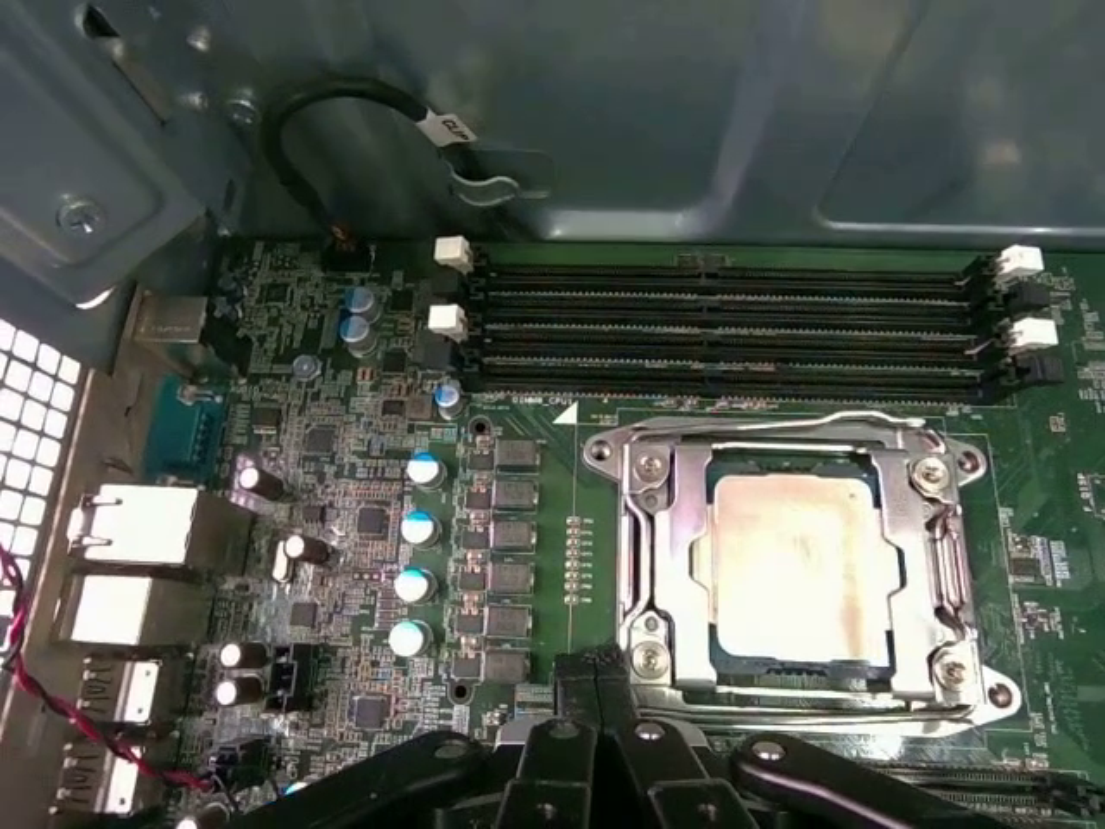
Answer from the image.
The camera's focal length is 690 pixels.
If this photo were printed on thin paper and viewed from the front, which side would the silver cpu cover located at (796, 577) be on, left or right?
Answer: Right
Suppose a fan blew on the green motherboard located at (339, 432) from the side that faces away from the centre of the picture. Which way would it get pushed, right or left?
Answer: Right
